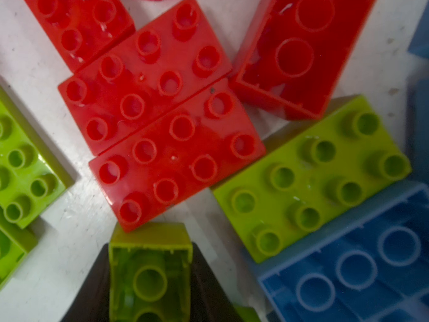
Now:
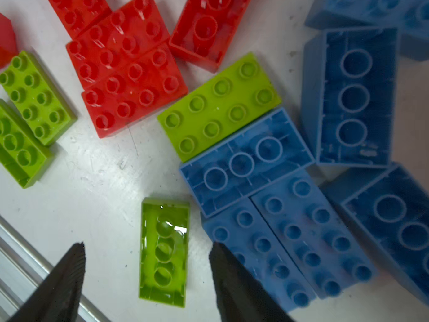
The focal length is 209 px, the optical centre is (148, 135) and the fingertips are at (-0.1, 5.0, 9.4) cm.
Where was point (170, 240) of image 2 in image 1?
out of view
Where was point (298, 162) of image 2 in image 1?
out of view
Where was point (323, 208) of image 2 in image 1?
out of view
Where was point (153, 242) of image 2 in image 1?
out of view
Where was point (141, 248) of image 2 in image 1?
out of view
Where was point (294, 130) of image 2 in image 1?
out of view
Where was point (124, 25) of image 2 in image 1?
[160, 52]
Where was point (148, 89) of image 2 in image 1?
[206, 155]
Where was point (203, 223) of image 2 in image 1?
out of view
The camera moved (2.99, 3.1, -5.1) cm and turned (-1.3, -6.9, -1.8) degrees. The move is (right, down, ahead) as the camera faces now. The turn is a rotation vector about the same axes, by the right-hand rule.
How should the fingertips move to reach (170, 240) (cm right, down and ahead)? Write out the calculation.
Same point in image 1: out of view, so can't triangulate
Estimated depth ≈ 13.9 cm
Right of the camera ≈ 1.4 cm
Down from the camera ≈ 6.6 cm
Offset = (right, down, depth) - fingertips = (1.4, 6.6, 13.9) - (-0.1, 5.0, 9.4) = (1.5, 1.6, 4.5) cm
Between the fingers? no
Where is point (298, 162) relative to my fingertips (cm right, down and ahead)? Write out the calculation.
Same point in image 1: out of view, so can't triangulate
Estimated depth ≈ 11.2 cm
Right of the camera ≈ 8.1 cm
Down from the camera ≈ 1.3 cm
Offset = (right, down, depth) - fingertips = (8.1, 1.3, 11.2) - (-0.1, 5.0, 9.4) = (8.2, -3.7, 1.8) cm
Between the fingers? no
